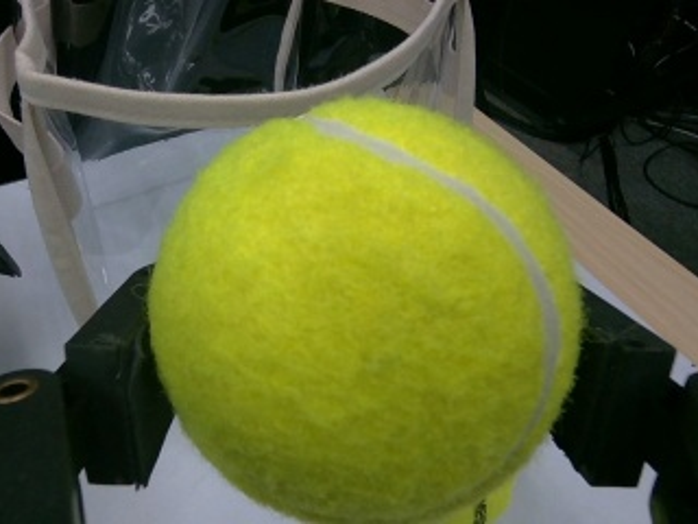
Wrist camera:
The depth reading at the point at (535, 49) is 5.0 feet.
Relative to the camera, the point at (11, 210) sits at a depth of 1.2 feet.
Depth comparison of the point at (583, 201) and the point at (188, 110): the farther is the point at (583, 201).
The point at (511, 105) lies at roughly 5.4 feet from the camera.
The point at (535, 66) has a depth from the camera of 5.1 feet.
